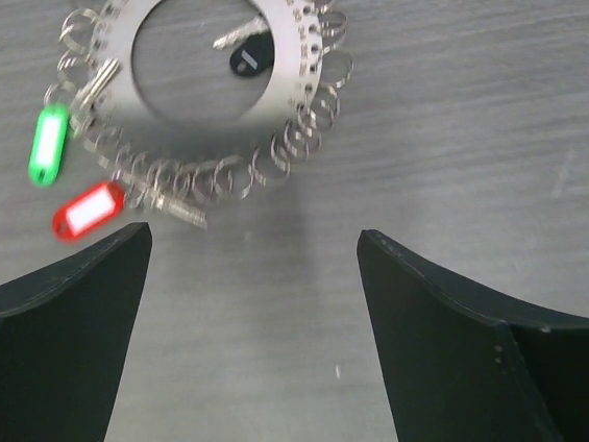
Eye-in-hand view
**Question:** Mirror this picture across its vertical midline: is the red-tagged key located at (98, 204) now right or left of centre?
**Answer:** right

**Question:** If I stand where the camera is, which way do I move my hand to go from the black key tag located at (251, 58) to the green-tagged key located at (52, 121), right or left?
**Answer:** left

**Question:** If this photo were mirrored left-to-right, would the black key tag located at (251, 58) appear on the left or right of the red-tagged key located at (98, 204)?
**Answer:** left

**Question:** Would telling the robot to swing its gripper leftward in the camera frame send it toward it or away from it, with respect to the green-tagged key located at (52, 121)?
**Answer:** toward it

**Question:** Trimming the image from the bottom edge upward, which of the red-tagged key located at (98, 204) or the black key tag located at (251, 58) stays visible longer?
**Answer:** the black key tag

